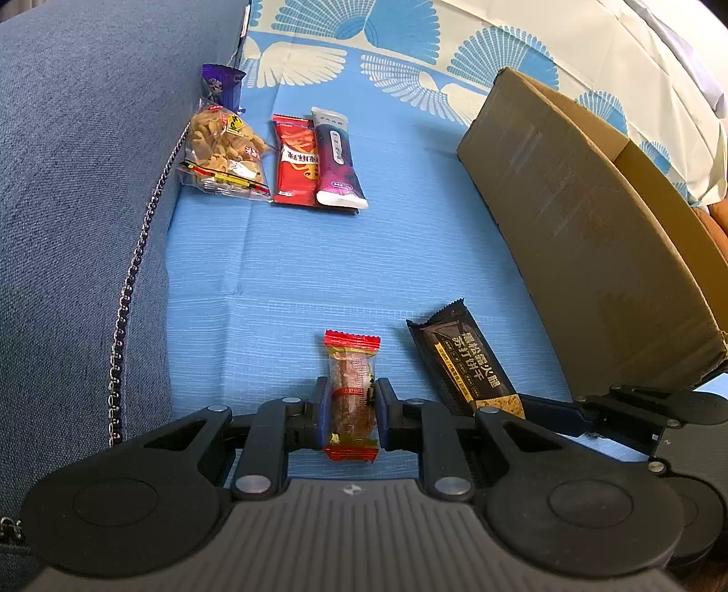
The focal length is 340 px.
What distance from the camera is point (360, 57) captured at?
0.445 m

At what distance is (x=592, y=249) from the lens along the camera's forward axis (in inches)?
7.63

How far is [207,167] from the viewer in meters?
0.216

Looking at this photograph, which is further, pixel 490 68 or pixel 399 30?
pixel 490 68

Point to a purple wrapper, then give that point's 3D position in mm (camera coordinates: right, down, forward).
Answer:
[222, 87], at (-116, -189, 236)

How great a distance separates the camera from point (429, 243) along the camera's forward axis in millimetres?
263

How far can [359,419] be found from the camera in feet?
0.472

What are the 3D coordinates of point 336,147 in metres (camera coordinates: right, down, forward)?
(-0.016, -0.135, 0.272)

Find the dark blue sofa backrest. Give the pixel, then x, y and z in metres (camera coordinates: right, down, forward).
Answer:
[78, 191], at (-0.101, -0.041, 0.088)

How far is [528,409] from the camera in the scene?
16.5 centimetres

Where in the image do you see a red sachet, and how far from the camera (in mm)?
(295, 160), 265 mm

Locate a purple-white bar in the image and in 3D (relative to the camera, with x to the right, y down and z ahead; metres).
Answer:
(338, 157), at (-0.013, -0.121, 0.265)

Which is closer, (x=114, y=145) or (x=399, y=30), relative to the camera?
(x=114, y=145)

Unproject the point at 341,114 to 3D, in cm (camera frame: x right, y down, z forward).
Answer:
(-1.4, -20.4, 32.5)

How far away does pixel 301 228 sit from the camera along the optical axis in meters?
0.236

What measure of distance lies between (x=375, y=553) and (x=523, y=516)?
27mm

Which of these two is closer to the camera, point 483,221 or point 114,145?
point 114,145

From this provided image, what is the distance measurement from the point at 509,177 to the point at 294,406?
0.936ft

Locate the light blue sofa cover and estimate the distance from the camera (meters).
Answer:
[346,269], 0.227 meters

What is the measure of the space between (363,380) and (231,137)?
19.8cm

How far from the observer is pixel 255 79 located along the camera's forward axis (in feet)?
1.212

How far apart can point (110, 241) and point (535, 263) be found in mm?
293
